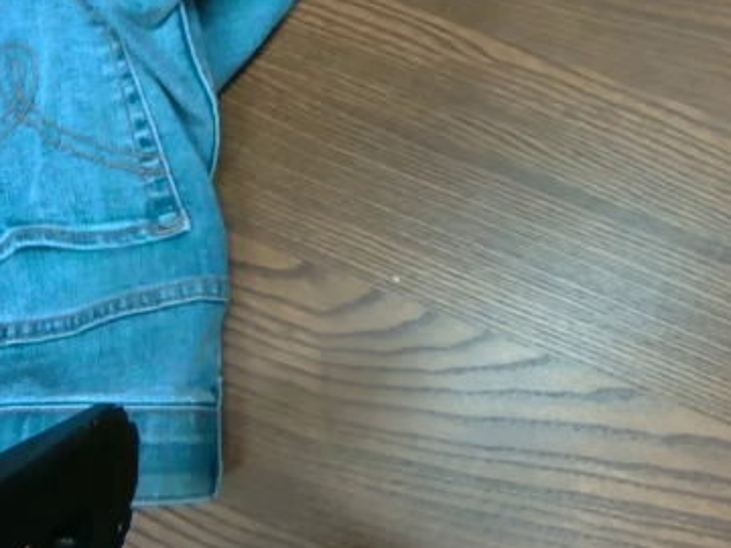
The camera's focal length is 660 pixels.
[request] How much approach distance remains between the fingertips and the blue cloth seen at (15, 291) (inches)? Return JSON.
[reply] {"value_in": 6.8}
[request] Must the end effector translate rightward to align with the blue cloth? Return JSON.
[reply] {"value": false}
